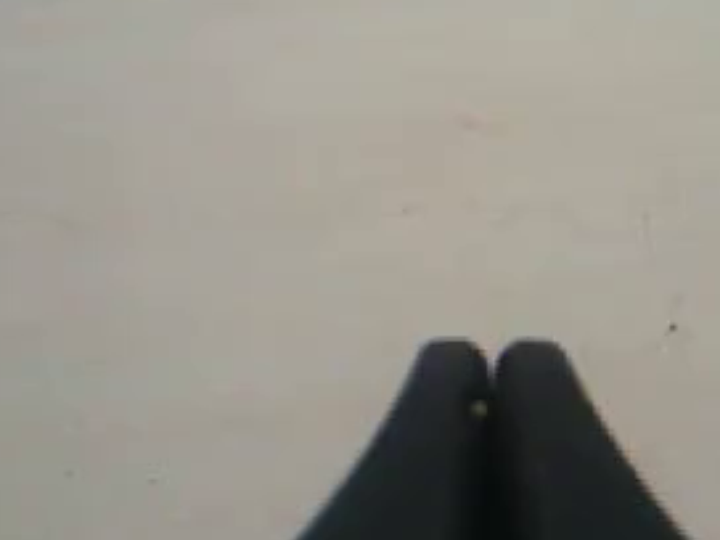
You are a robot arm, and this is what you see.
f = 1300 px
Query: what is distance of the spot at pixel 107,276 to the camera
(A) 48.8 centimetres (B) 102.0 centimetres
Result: (A)
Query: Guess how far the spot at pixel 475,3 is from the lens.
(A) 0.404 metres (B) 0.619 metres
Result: (B)
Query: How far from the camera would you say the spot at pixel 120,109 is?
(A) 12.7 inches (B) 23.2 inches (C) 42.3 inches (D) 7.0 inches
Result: (B)
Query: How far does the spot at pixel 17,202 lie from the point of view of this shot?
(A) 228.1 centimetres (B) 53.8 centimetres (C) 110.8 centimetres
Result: (B)
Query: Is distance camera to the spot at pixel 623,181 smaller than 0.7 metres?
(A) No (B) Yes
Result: (B)
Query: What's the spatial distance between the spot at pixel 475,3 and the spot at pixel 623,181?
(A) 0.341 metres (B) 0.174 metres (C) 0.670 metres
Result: (B)
